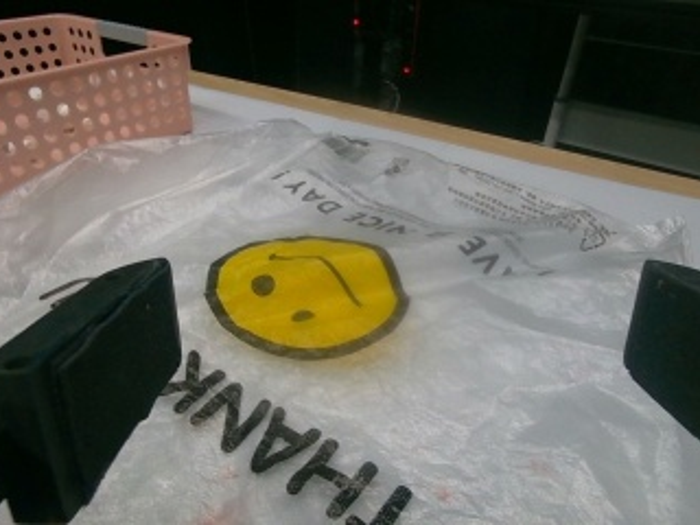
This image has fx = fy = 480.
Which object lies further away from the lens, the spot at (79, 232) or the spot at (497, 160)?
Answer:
the spot at (497, 160)
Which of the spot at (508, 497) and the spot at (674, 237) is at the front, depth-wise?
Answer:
the spot at (508, 497)
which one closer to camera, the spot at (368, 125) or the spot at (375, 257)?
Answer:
the spot at (375, 257)
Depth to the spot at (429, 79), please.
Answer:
81.7 in
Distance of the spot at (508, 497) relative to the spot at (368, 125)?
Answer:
15.2 in
